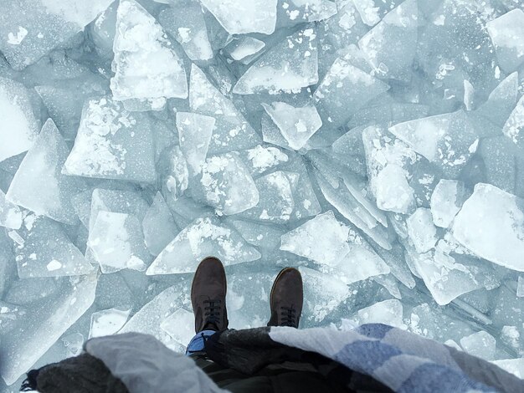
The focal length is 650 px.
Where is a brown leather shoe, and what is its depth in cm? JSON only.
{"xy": [209, 296], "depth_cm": 196.5}
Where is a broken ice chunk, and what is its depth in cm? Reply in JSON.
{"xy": [202, 247], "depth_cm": 198.0}
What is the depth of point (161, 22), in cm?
194.5
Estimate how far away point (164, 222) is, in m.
1.977
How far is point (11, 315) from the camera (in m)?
1.951
